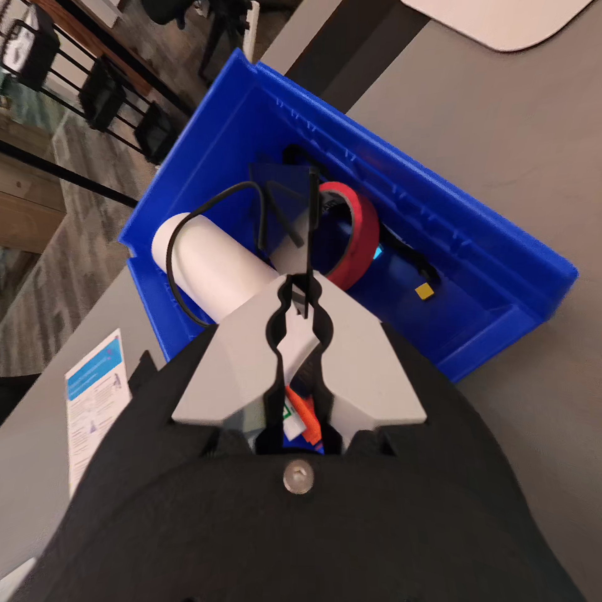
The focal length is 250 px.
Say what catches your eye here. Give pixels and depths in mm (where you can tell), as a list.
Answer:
- printed leaflet (94, 384): 482 mm
- black cable (169, 256)
- open blue bin (456, 202): 117 mm
- orange marker (303, 410): 224 mm
- red tape roll (361, 234): 184 mm
- white roll (211, 260): 212 mm

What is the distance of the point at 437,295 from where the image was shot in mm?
202

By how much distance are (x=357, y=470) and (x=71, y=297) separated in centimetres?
286.6

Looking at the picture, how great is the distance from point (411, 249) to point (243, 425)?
0.186 metres

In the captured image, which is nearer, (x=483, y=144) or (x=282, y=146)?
(x=483, y=144)

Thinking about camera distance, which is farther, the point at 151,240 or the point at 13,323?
the point at 13,323

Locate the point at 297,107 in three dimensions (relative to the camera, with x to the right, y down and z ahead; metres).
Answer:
(-0.003, -0.145, 0.189)

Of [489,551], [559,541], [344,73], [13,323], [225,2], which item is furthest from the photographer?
[13,323]

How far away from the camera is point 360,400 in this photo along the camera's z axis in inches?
2.66

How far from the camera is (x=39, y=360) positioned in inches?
90.79

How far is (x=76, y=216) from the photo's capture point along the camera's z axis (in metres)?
2.308

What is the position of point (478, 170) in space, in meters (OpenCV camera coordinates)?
(0.142, -0.105, 0.202)

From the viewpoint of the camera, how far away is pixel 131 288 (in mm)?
462

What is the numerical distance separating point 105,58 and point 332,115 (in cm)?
195.1

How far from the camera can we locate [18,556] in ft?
1.761

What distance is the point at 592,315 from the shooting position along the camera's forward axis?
0.529ft

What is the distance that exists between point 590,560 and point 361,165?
0.912ft

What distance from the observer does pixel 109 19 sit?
2.431 m
